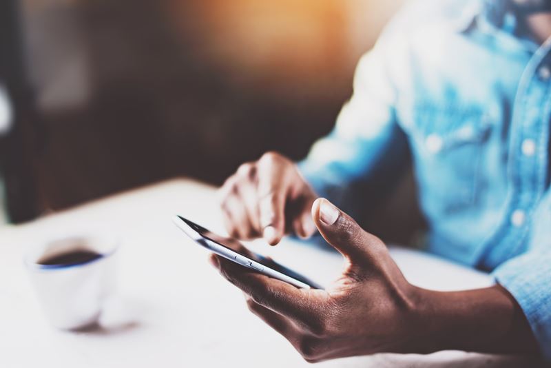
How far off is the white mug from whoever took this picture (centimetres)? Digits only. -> 47.4
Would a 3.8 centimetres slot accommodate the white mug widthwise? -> No.
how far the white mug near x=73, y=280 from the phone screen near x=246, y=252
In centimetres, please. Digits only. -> 12.8
